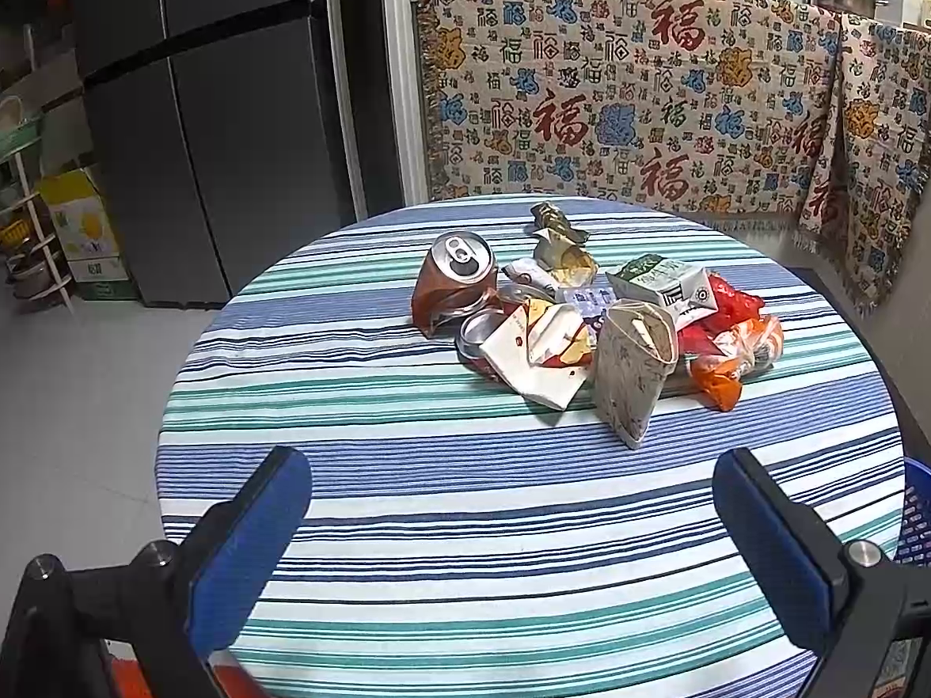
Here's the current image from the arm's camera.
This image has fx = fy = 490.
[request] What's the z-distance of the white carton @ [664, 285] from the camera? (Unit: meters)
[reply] 0.338 meters
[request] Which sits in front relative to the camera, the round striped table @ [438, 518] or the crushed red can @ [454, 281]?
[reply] the round striped table
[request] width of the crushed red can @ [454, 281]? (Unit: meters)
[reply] 0.082 meters
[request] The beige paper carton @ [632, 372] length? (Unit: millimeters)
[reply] 92 millimeters
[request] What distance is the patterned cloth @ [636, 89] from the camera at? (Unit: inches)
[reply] 36.0 inches
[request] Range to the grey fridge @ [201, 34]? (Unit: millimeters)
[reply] 812 millimeters
